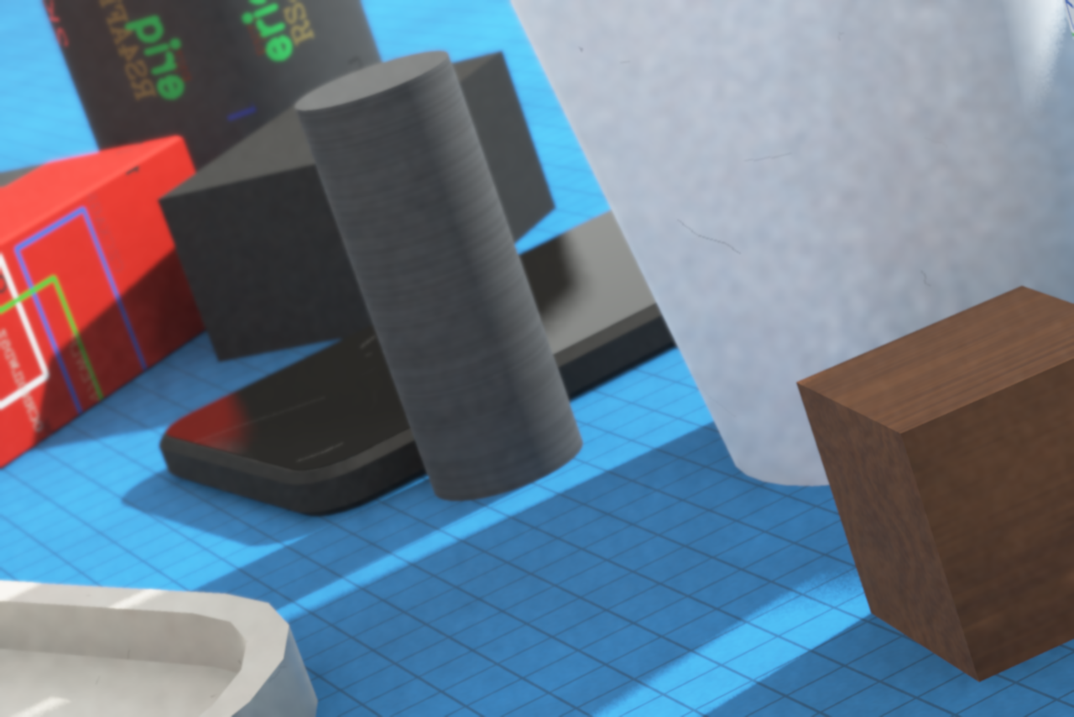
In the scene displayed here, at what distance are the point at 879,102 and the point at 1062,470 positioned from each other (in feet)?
0.235

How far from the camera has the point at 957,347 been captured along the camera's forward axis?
37.5 centimetres

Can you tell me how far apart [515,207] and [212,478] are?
4.92 inches

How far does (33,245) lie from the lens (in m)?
0.609

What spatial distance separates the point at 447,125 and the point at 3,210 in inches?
7.30

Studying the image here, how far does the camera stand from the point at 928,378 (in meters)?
0.368

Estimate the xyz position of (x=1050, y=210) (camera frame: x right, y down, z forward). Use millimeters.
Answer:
(70, -20, 428)

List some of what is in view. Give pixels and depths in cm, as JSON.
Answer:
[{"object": "cylinder", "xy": [440, 275], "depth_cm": 47.4}]

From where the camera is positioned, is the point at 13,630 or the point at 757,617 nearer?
the point at 757,617

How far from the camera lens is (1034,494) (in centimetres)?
36.0

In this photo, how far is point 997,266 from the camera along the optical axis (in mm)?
425

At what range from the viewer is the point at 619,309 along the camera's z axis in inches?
20.85

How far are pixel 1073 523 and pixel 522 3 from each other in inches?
4.59

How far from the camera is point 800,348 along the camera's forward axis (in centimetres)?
43.0

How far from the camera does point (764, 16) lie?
0.407 meters

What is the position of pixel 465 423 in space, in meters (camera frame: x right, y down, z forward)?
(-0.011, 0.010, 0.481)

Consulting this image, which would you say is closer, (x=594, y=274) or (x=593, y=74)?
(x=593, y=74)

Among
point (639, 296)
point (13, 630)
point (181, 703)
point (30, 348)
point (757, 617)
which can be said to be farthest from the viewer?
point (30, 348)
